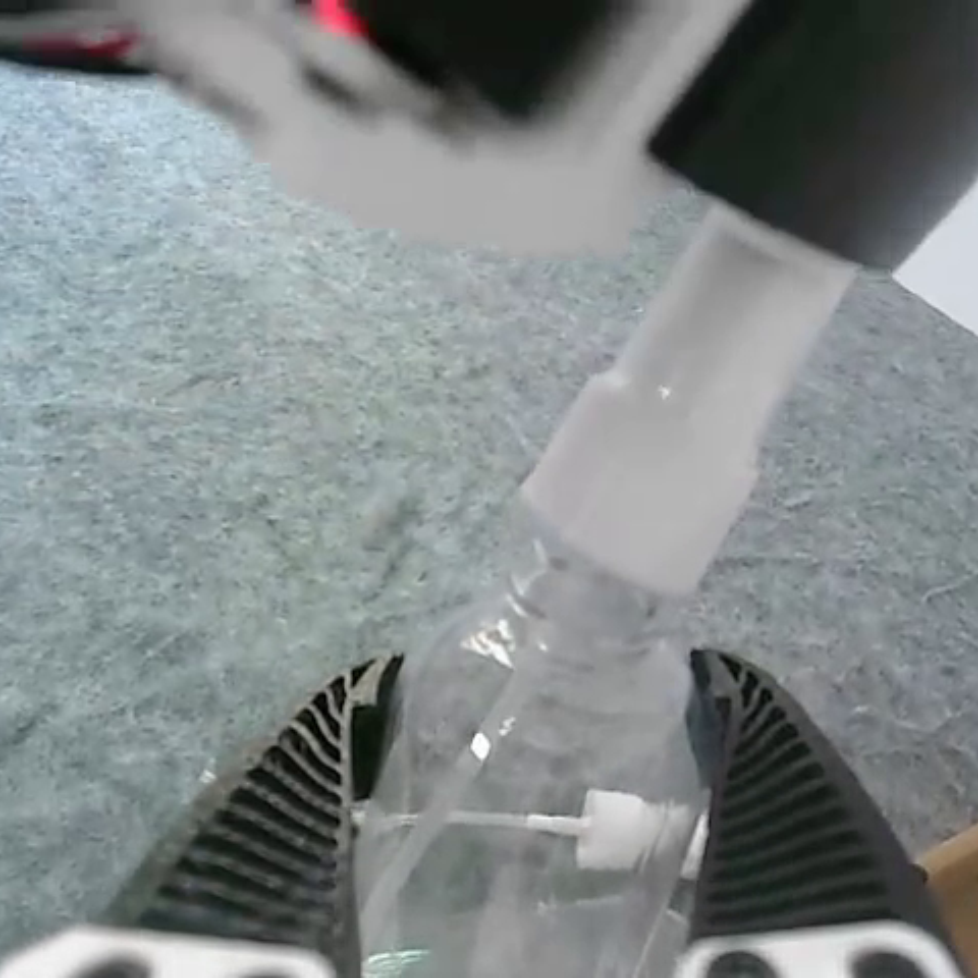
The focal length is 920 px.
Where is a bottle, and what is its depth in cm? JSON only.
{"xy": [534, 809], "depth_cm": 12.3}
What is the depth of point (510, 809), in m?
0.123
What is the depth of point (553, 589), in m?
0.116
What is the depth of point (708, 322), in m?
0.102
